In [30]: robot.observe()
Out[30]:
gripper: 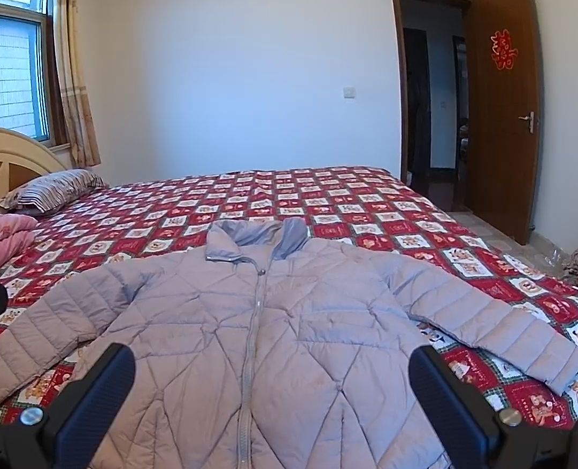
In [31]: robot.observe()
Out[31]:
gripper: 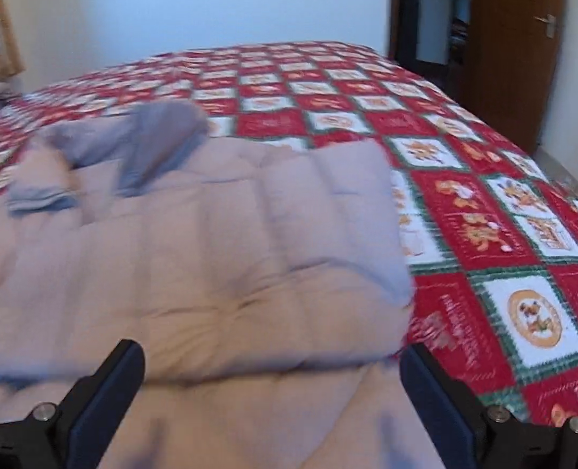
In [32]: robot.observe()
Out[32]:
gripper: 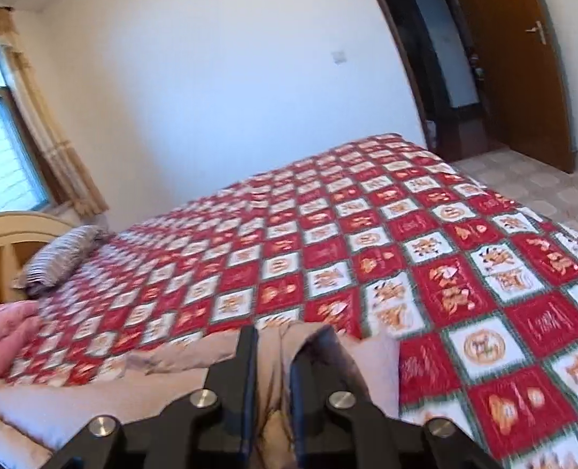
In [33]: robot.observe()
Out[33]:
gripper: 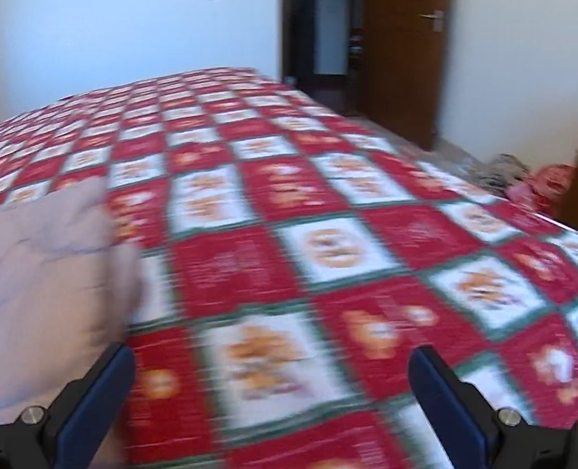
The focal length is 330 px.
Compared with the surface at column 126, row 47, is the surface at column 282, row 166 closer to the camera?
yes
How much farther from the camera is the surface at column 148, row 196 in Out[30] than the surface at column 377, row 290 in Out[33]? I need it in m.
1.21 m
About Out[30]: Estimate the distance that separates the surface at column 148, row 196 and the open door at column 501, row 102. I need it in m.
approximately 2.71 m
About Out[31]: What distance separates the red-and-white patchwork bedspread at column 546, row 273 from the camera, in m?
approximately 0.22 m
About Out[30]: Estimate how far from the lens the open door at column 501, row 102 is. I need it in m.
approximately 2.16 m
